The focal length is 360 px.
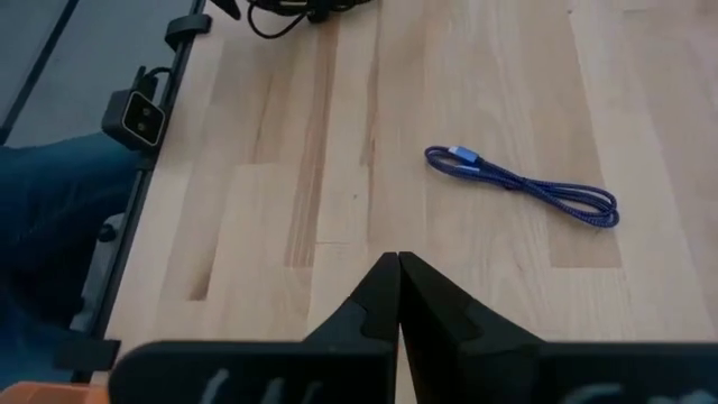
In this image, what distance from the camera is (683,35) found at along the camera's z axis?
31.1 centimetres

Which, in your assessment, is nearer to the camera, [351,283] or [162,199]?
[351,283]

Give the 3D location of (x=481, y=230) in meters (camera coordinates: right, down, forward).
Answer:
(0.094, 0.022, 0.285)

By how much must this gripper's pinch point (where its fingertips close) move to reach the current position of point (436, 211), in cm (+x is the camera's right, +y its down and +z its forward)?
(5.1, -1.1, 18.9)

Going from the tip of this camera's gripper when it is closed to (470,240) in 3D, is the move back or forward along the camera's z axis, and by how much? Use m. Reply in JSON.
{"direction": "forward", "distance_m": 0.174}

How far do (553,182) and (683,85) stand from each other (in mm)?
140

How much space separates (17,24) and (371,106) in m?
2.704

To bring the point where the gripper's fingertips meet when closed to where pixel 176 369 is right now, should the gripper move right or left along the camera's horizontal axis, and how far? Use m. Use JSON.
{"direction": "left", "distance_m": 0.029}

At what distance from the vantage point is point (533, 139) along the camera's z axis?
0.304 metres

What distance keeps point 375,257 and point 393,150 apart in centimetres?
9.8

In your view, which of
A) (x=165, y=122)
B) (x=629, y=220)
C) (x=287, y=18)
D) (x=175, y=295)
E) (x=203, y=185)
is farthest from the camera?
(x=287, y=18)

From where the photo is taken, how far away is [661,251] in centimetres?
25.4

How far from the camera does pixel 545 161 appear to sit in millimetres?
295

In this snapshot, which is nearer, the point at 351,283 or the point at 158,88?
the point at 351,283

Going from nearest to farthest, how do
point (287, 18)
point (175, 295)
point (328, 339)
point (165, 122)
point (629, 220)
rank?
point (328, 339) → point (629, 220) → point (175, 295) → point (165, 122) → point (287, 18)

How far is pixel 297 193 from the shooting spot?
1.083 ft

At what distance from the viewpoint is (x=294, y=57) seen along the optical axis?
1.281 ft

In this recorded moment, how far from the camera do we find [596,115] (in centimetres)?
30.1

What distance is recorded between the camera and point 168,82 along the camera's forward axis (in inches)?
16.31

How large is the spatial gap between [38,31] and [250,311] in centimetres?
254.6

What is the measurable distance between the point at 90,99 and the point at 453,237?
197.2cm

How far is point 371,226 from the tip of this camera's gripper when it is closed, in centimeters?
19.6

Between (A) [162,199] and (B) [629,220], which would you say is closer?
(B) [629,220]

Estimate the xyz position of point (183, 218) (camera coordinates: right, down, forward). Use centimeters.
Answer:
(-16.9, 1.5, 34.5)

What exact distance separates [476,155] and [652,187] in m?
0.131

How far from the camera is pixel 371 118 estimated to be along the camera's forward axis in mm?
343

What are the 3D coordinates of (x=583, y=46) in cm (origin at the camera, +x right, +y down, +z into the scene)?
(20.1, -14.1, 32.6)
